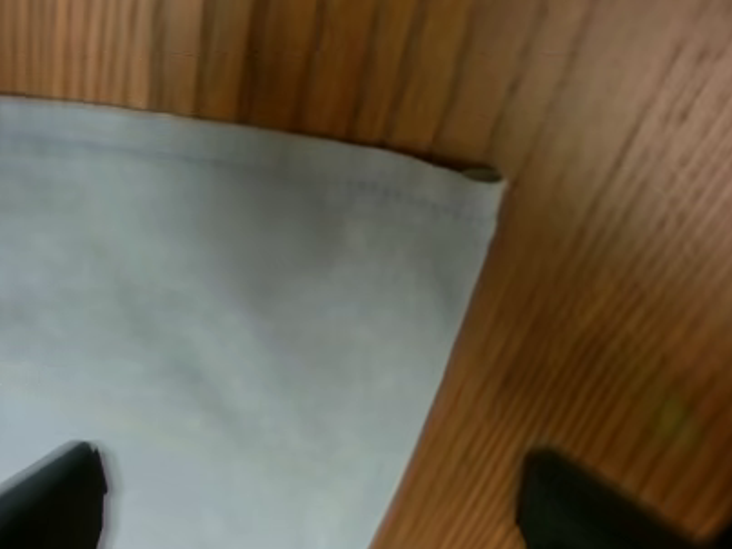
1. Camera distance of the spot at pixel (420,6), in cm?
11.8
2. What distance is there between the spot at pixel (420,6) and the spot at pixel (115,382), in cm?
12.9
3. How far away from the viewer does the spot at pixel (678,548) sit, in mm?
65
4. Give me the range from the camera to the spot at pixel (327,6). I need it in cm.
11.6
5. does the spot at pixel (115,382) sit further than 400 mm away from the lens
No
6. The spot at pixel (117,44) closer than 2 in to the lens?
No
